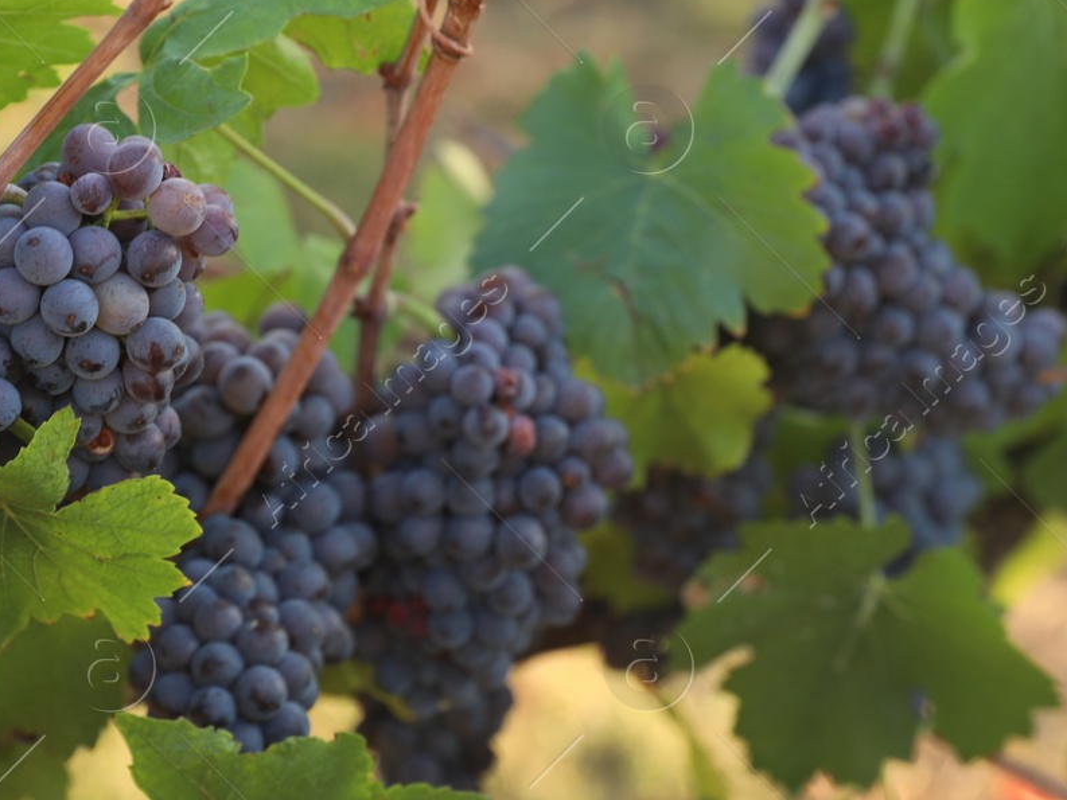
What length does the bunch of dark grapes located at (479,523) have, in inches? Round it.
Best guess, 7 inches.
